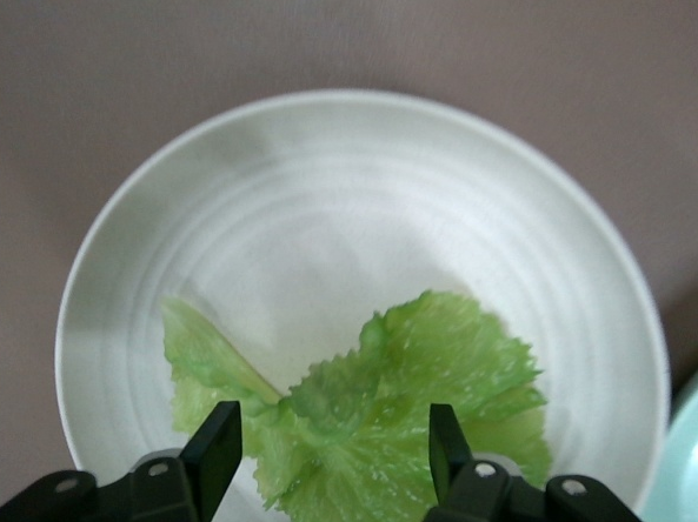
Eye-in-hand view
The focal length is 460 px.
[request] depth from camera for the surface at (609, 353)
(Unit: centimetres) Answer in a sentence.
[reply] In camera coordinates, the surface at (609, 353) has a depth of 15.7 centimetres.
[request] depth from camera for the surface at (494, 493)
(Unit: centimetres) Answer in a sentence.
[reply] In camera coordinates, the surface at (494, 493) has a depth of 10.4 centimetres.
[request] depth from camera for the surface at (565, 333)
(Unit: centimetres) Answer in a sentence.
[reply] In camera coordinates, the surface at (565, 333) has a depth of 16.6 centimetres.
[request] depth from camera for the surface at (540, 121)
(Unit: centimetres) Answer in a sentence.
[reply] In camera coordinates, the surface at (540, 121) has a depth of 16.7 centimetres.
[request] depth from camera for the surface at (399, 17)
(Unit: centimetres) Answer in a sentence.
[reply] In camera coordinates, the surface at (399, 17) has a depth of 16.8 centimetres.
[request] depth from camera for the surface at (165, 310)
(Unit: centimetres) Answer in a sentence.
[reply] In camera coordinates, the surface at (165, 310) has a depth of 18.9 centimetres.
